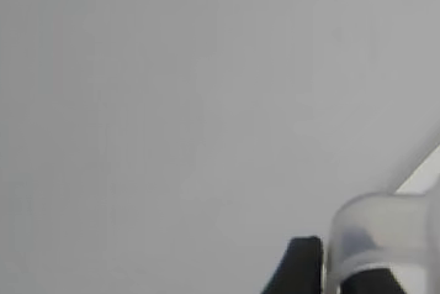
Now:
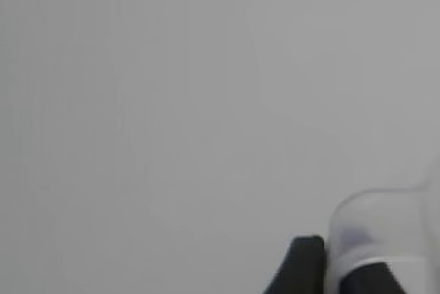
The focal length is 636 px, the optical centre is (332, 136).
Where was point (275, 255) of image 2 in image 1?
[124, 152]
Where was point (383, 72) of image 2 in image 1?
[284, 2]
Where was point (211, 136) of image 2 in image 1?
[88, 11]
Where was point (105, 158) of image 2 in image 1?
out of view
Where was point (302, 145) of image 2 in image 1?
[184, 50]
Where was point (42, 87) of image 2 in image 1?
out of view
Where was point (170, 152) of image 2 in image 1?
[37, 15]
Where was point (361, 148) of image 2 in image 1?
[242, 71]
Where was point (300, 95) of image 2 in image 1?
out of view
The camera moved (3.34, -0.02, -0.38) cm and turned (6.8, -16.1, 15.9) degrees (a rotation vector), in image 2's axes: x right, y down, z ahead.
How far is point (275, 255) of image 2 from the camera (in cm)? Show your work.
Same point in image 1: (124, 152)
Lens distortion: small
With the camera's turn undone = (124, 152) rotated by (-6.8, 16.1, -15.9) degrees = (328, 256)
Shift in x = 328 - 275 = 53 px
Pixels from centre = 328 - 332 = -4 px
Depth = (focal length · move right - pixels from centre · move ahead) / shift = (636 · 3.34 - (-4) · (-0.38)) / 53 = (2124.24 - 1.52) / 53 = 2122.72 / 53 = 40.1 cm
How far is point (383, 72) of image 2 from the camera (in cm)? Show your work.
Same point in image 1: (284, 2)
Lens distortion: small
With the camera's turn undone = (284, 2) rotated by (-6.8, 16.1, -15.9) degrees = (437, 71)
Shift in x = 437 - 383 = 54 px
Pixels from centre = 437 - 332 = 105 px
Depth = (focal length · move right - pixels from centre · move ahead) / shift = (636 · 3.34 - 105 · (-0.38)) / 54 = (2124.24 - (-39.9)) / 54 = 2164.14 / 54 = 40.1 cm
